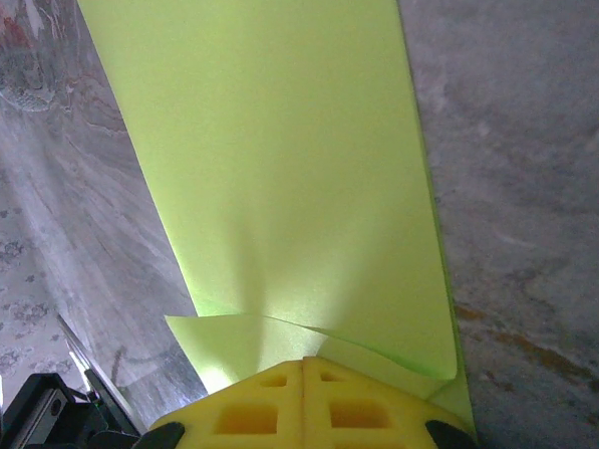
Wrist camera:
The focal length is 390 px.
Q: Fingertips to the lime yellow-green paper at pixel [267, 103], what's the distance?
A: Around 63 millimeters, I'd say.
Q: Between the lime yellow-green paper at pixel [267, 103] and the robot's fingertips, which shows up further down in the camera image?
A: The robot's fingertips are further down in the camera image.
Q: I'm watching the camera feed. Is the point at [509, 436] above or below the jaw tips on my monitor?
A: The point at [509, 436] appears below the jaw tips in the frame.
